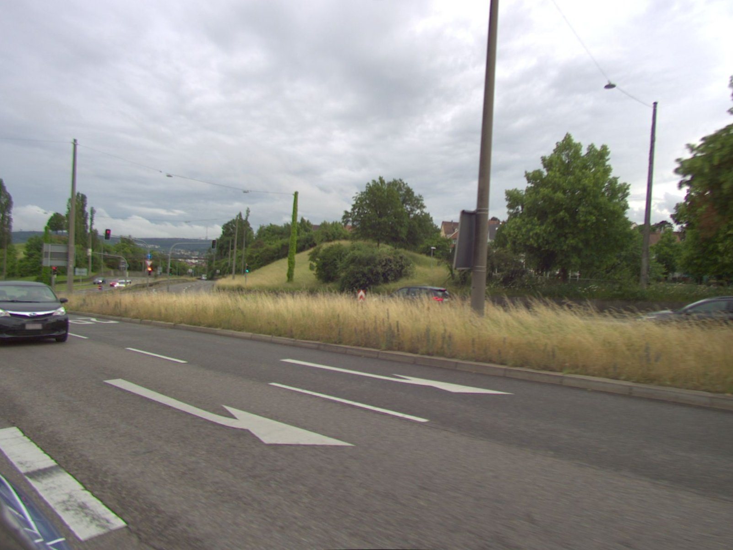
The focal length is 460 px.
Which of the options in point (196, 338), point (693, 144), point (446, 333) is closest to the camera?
point (693, 144)

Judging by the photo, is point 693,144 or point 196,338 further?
point 196,338

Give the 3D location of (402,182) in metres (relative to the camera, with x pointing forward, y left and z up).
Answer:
(65.89, -5.36, 12.97)

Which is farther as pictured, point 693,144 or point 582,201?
point 582,201

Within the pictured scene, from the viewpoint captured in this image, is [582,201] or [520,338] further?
[582,201]

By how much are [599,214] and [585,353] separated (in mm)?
22894

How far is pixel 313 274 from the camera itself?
53.7 meters

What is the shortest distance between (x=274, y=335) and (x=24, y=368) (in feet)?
19.0

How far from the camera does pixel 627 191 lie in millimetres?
30275

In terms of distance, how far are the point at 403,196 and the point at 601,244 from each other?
3951 centimetres

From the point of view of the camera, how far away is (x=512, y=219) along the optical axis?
7888 cm

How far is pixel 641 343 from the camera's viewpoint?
27.3 feet

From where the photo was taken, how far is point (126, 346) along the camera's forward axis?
1118 centimetres

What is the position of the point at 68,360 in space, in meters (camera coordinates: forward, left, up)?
(9.07, 5.76, -1.60)

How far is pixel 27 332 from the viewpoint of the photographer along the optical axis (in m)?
12.3

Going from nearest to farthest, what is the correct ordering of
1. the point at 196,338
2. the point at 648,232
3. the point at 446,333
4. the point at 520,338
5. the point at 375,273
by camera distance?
the point at 520,338, the point at 446,333, the point at 196,338, the point at 648,232, the point at 375,273

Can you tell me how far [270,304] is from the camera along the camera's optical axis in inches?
593

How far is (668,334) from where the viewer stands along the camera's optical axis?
370 inches

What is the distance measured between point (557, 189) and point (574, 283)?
604cm

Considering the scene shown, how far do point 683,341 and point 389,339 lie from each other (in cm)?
568

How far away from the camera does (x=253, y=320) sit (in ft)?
47.2

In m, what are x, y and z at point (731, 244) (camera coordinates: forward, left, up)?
(22.71, -18.66, 1.51)

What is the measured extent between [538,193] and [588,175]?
3.38 meters
